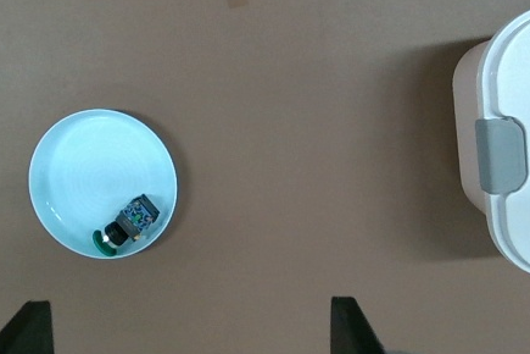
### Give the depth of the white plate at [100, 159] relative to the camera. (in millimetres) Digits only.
587

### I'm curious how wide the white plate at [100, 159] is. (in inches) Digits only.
7.3

